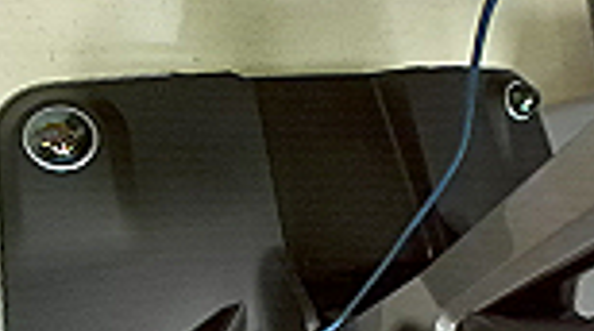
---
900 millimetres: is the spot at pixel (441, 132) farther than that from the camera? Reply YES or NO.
NO

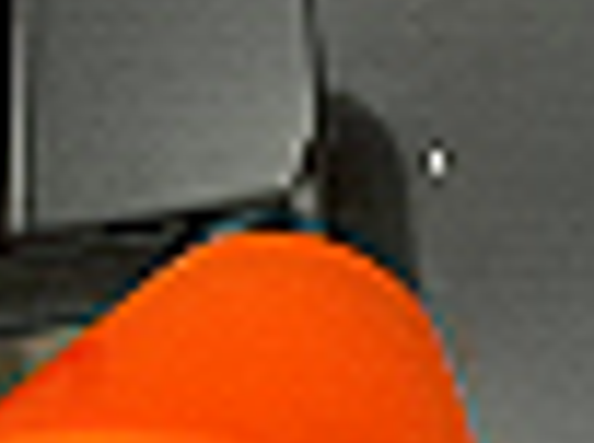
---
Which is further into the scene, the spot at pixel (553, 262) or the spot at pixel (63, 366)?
The spot at pixel (553, 262)

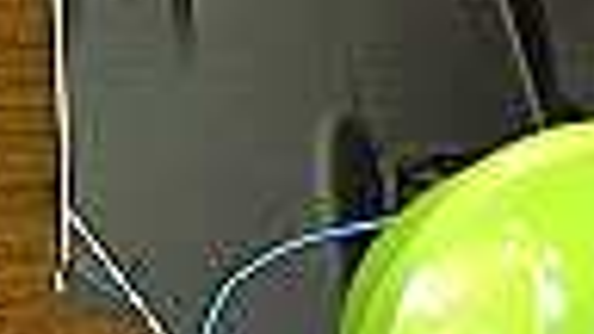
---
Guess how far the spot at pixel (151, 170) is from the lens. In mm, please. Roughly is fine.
~409 millimetres

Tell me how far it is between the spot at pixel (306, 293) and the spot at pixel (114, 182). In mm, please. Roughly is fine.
~165 millimetres

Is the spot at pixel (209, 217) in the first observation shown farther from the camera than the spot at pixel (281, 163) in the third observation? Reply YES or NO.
NO

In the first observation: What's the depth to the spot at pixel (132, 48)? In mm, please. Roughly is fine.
~591 millimetres

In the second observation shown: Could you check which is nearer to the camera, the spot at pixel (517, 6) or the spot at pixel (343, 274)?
The spot at pixel (343, 274)

